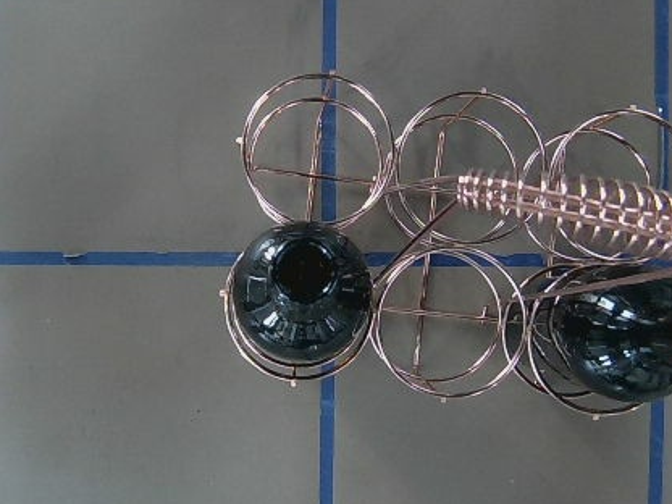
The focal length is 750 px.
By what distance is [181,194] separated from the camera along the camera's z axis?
532 mm

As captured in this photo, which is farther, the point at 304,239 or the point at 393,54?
the point at 393,54

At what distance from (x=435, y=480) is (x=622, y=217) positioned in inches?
14.21

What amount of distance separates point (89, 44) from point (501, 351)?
14.36 inches

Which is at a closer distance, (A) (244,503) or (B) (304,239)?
(B) (304,239)

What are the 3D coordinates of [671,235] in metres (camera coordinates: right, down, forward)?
(0.096, -0.005, 0.218)

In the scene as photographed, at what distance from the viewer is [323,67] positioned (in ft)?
1.762

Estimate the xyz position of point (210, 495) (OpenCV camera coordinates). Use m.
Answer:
(-0.090, 0.175, 0.527)

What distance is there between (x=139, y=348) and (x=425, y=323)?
0.205m

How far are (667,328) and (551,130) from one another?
24.7 cm

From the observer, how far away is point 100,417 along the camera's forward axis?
52.6cm

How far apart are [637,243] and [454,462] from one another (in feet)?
1.152

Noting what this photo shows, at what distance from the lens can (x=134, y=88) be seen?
532 mm

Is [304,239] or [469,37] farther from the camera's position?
[469,37]

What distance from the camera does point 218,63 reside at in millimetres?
534

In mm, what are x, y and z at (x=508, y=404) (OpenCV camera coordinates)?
(123, 110, 535)

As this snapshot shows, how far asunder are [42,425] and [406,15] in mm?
391

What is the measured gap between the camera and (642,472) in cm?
53.6

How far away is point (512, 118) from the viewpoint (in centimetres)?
54.0

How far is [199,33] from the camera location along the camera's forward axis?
53.4 cm

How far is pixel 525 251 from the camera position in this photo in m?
0.537
